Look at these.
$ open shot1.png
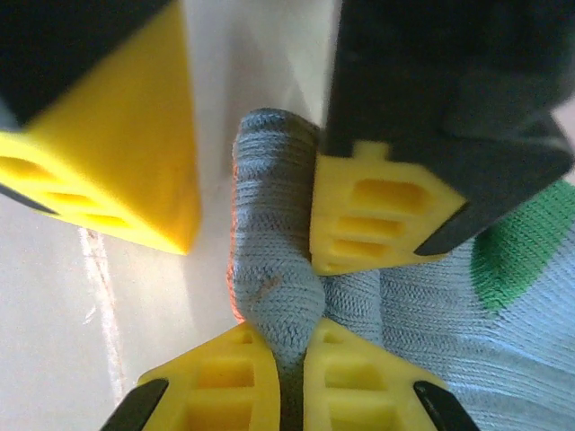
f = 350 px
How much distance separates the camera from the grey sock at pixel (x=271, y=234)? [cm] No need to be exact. 8 cm
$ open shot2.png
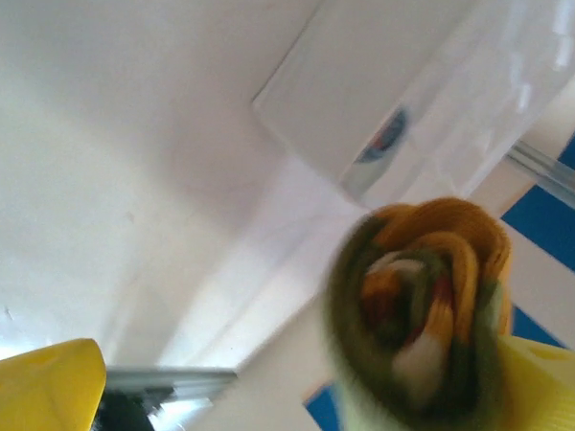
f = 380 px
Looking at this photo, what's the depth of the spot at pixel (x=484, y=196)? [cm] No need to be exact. 76 cm
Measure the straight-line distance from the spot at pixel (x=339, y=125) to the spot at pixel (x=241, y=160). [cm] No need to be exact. 12 cm
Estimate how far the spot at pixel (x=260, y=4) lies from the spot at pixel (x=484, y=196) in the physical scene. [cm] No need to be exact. 66 cm
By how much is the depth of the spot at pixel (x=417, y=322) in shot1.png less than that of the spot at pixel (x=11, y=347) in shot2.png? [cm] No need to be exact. 20 cm
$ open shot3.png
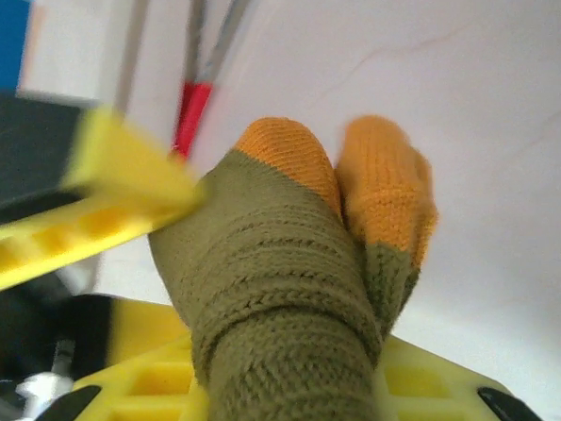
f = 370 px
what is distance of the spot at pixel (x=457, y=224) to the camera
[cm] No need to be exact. 28 cm
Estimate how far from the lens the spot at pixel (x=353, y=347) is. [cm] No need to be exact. 5 cm
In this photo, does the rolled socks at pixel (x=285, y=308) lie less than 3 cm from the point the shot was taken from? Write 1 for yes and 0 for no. 0
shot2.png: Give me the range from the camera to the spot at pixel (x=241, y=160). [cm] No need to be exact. 34 cm
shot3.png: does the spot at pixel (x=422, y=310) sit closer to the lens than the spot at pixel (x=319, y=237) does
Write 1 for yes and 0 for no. 0
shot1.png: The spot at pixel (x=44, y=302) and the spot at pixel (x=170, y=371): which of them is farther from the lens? the spot at pixel (x=44, y=302)
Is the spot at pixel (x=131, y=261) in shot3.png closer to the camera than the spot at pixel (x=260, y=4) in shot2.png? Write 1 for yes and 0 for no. 0
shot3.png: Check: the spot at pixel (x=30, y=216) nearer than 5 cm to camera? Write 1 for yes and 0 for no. 0
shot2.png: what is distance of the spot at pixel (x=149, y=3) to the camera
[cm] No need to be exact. 21 cm
